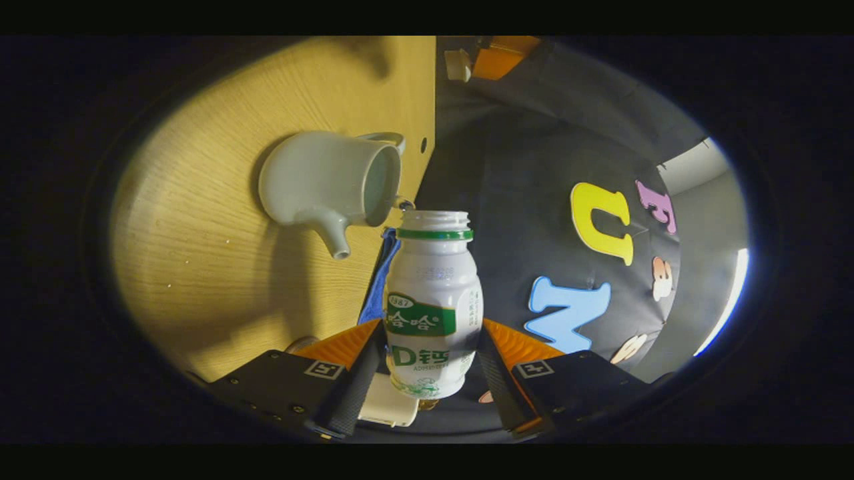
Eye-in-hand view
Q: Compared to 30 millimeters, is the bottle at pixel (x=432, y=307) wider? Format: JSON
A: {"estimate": true}
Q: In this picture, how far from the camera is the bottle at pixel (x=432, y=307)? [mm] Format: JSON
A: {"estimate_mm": 107}
